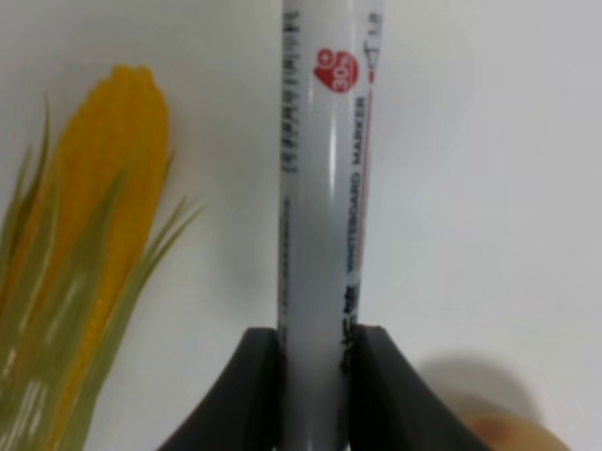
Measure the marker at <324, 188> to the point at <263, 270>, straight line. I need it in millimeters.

Approx. 140 millimetres

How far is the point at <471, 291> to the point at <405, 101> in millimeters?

Approx. 82 millimetres

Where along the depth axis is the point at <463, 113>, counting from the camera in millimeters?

Approx. 226 millimetres

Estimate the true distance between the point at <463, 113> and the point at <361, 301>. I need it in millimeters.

Approx. 85 millimetres

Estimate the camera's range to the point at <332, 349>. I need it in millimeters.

Approx. 100 millimetres

